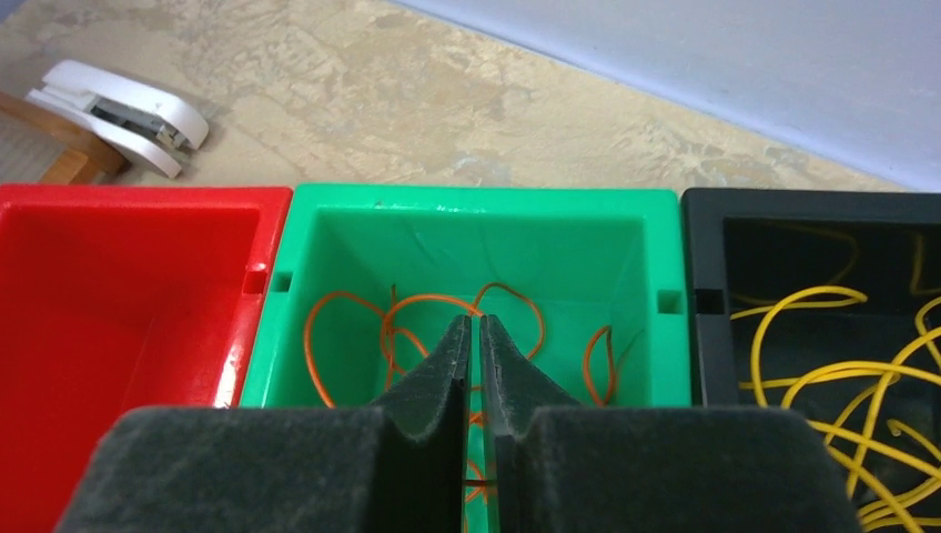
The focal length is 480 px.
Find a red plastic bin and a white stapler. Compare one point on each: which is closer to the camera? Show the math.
Red plastic bin: at (135, 265), depth ≈ 20.5 cm
White stapler: at (135, 116), depth ≈ 26.4 cm
Compare the depths: 20.5 < 26.4
Closer to the camera: red plastic bin
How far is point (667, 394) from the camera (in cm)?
11.9
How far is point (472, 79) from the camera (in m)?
0.268
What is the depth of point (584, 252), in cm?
15.8
